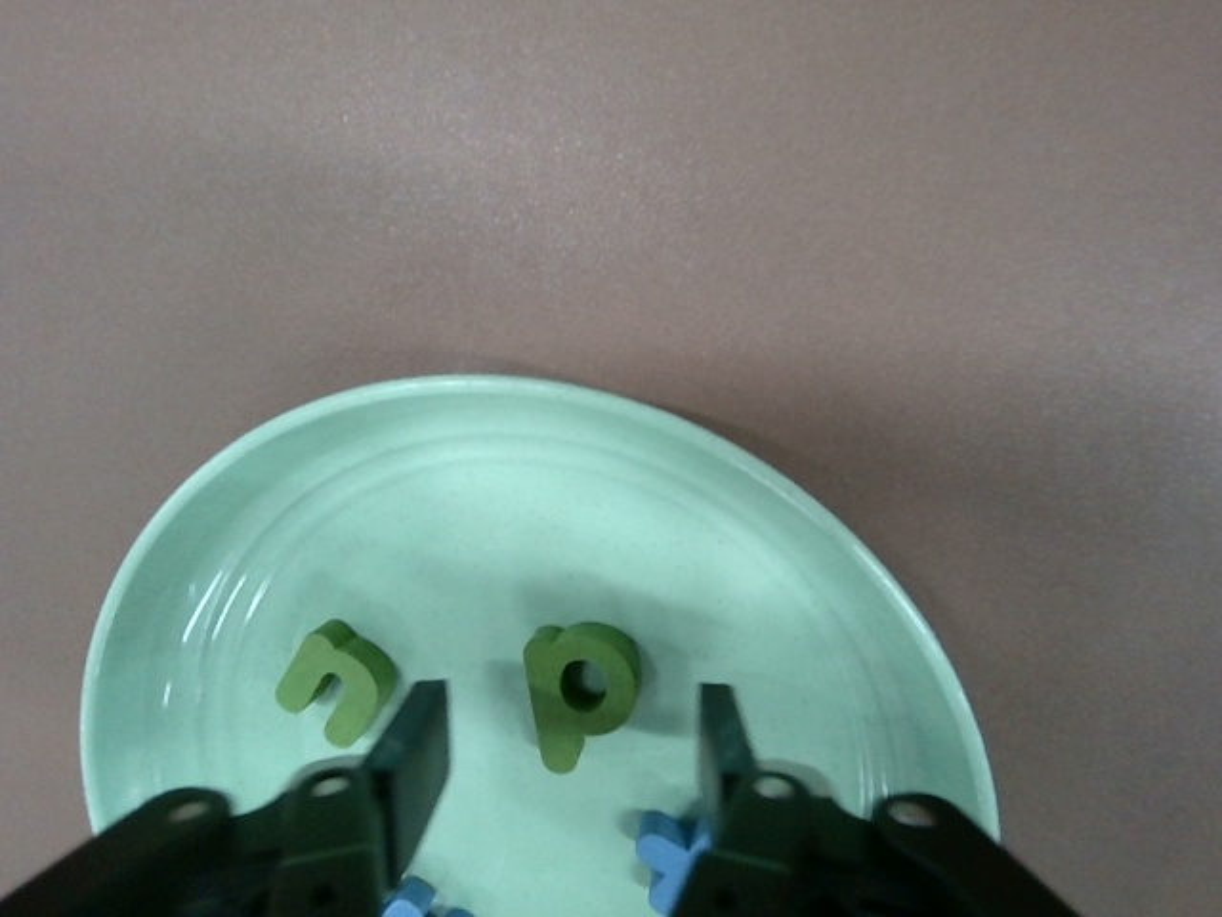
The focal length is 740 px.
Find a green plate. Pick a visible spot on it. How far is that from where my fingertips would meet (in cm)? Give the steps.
Where the fingertips would meet: pixel (570, 746), depth ≈ 16.4 cm
Green plate: pixel (451, 514), depth ≈ 16.6 cm
Forward = object depth - fingertip depth = 16.6 - 16.4 = 0.2 cm
Right of the fingertips ≈ -2.7 cm
Down from the fingertips ≈ -5.1 cm
Straight-line distance = √(forward² + right² + down²) = √(0.2² + (-2.7)² + (-5.1)²) = 5.8 cm
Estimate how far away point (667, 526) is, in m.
0.158
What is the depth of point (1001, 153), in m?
0.139
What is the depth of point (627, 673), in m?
0.160
